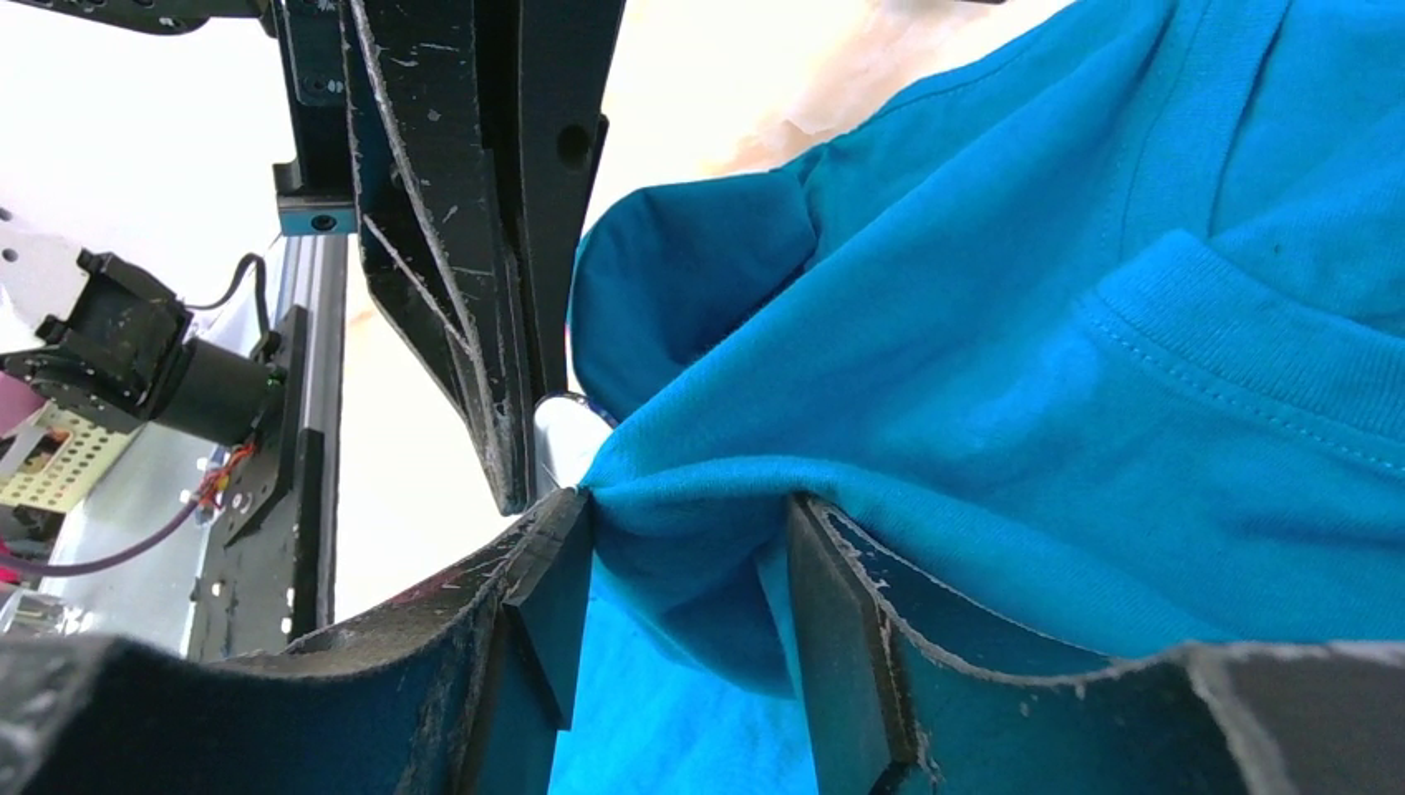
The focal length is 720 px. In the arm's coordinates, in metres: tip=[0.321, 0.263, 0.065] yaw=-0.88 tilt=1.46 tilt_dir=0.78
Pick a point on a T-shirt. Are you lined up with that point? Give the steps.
T-shirt: at (1021, 327)
Going straight down, the gripper lands at: (684, 501)
Offset right in the image ≈ 0.067 m
Offset up in the image ≈ 0.034 m
Image right, in the arm's axes = (cos(yaw), sin(yaw)) = (cos(-0.88), sin(-0.88)) = (0.637, -0.771)
Image up, in the arm's axes = (-sin(yaw), cos(yaw)) = (0.771, 0.637)
Move = offset right * image right + offset up * image up = 0.067 * (0.637, -0.771) + 0.034 * (0.771, 0.637) = (0.069, -0.030) m
Target = tip + move = (0.321, 0.263) + (0.069, -0.030) = (0.390, 0.233) m
Length of the move = sqrt(0.069^2 + (-0.030)^2) = 0.075 m
Lined up (within 0.02 m)? 0.075 >= 0.02, so no
